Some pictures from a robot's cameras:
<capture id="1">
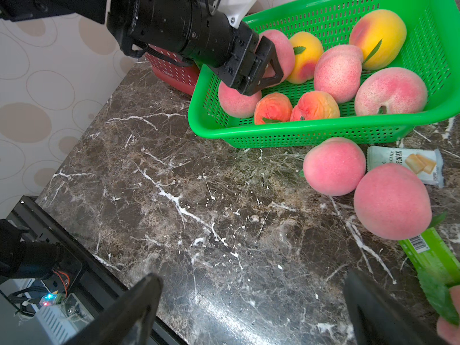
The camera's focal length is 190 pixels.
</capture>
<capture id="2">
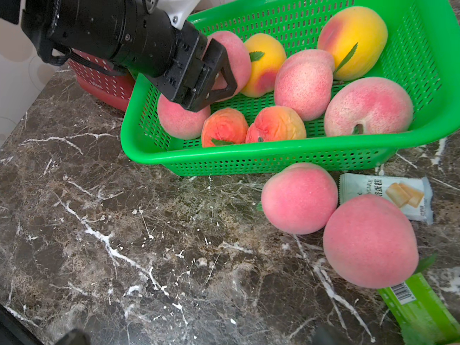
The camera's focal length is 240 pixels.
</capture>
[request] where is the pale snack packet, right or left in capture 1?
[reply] Right.
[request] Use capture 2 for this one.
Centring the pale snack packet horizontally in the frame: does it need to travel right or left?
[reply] Left.
